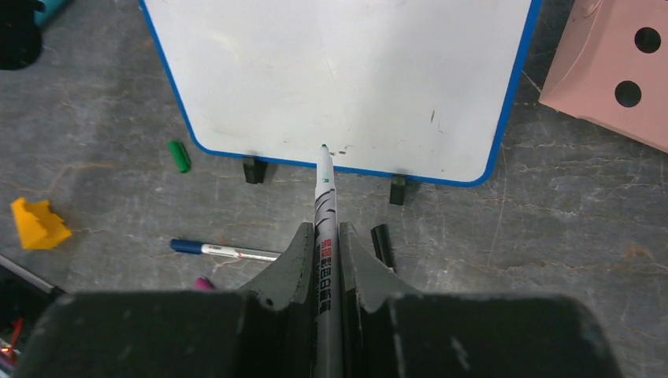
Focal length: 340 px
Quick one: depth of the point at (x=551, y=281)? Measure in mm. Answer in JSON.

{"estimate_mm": 292}

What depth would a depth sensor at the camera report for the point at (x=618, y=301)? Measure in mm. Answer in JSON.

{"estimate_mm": 278}

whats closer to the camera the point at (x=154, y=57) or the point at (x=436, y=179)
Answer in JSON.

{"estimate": "point at (x=436, y=179)"}

